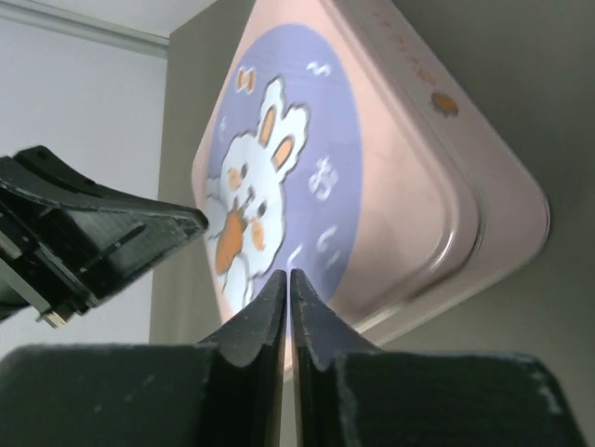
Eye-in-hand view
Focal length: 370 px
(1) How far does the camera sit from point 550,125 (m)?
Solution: 0.133
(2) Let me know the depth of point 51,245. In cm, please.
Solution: 20.8
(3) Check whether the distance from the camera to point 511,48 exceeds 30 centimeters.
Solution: no
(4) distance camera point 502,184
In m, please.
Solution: 0.116
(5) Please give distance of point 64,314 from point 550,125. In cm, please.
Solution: 25.5
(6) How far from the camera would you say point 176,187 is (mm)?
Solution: 547
